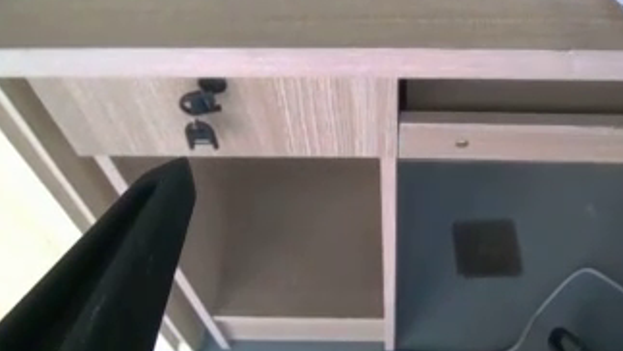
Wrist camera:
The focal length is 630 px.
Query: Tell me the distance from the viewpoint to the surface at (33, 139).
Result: about 58.3cm
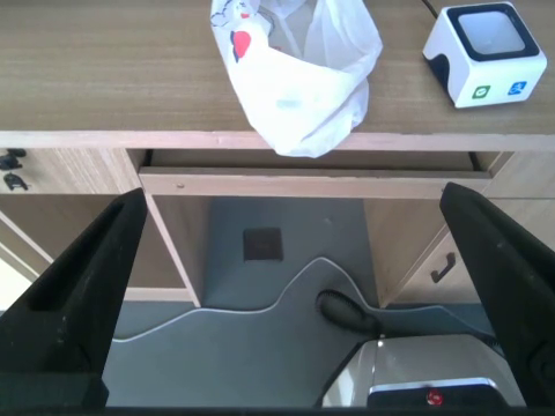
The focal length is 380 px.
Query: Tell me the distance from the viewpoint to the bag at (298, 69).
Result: about 34.8cm
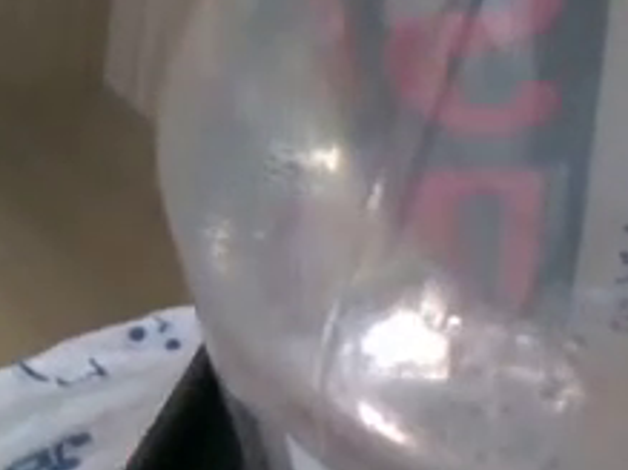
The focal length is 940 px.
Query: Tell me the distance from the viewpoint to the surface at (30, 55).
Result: about 76.9cm
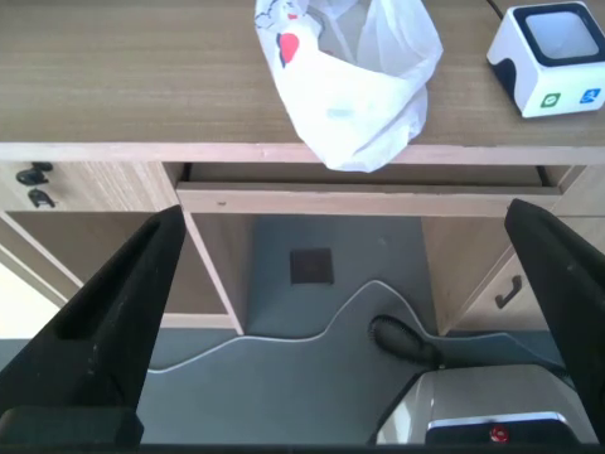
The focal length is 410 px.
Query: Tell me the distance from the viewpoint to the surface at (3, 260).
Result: about 66.7cm
